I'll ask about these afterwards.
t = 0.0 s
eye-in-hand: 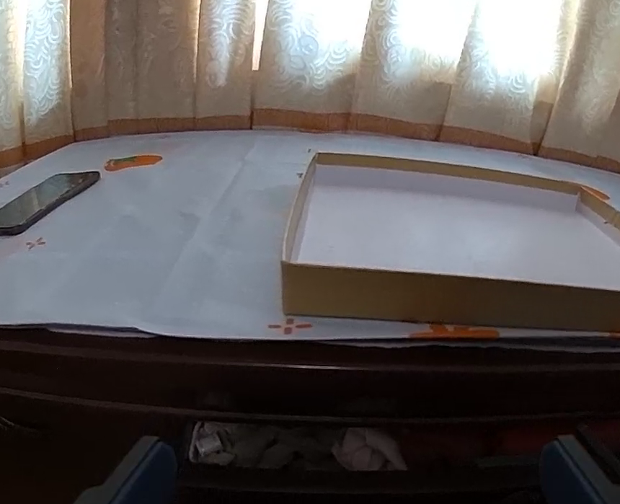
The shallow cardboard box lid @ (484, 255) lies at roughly 274 millimeters from the camera.
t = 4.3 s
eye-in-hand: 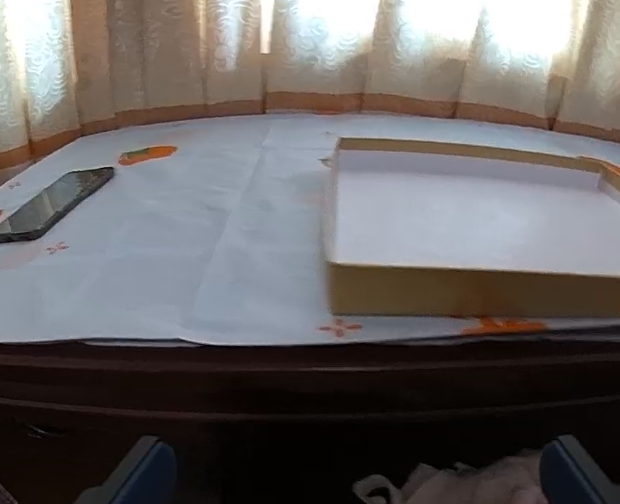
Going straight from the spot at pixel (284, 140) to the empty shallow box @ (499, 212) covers 264 millimeters.
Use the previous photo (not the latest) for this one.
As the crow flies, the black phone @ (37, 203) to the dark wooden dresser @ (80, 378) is 233 millimeters.
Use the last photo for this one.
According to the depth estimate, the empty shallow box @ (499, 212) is 311 millimeters from the camera.
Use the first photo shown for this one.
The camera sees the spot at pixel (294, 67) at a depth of 605 millimeters.
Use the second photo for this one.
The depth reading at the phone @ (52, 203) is 350 millimeters.
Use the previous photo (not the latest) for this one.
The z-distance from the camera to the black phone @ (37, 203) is 350 millimeters.
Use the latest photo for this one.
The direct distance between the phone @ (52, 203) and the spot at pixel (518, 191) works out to 412 millimeters.
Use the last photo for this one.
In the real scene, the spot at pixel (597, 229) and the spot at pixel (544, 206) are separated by 51 millimeters, point to point.
